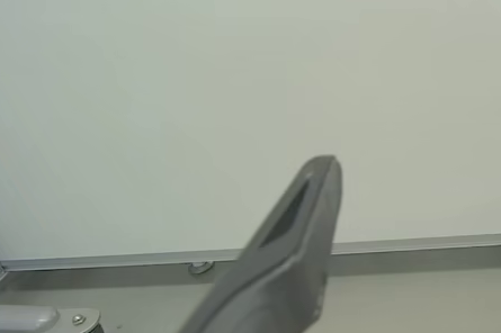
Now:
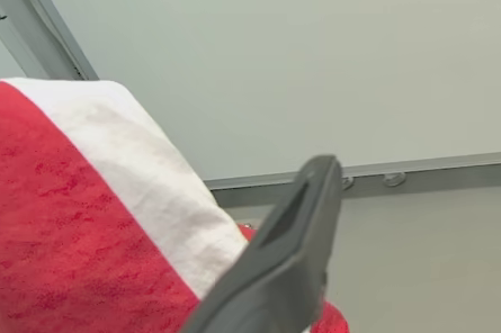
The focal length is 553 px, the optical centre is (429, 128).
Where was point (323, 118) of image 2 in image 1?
[181, 198]
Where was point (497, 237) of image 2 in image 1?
out of view
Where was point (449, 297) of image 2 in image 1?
out of view
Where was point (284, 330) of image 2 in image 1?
on the gripper
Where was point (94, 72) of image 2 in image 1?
out of view
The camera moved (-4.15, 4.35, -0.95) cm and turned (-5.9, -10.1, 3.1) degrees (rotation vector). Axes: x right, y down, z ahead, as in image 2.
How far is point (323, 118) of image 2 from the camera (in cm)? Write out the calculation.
In image 1: (181, 198)
Lens distortion: small
Corrected for the turn = (181, 198) rotated by (5.9, 10.1, -3.1) degrees = (294, 148)
Shift in y = 148 - 118 = 30 px
Pixels from centre = 148 - 128 = 20 px
Depth = (focal length × move down - pixels from centre × move ahead) / shift = (553 × 4.35 - 20 × (-0.95)) / 30 = (2405.55 - (-19)) / 30 = 2424.55 / 30 = 80.8 cm
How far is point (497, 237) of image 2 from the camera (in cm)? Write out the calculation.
In image 1: out of view, so can't triangulate
Depth by eye ≈ 75.8 cm
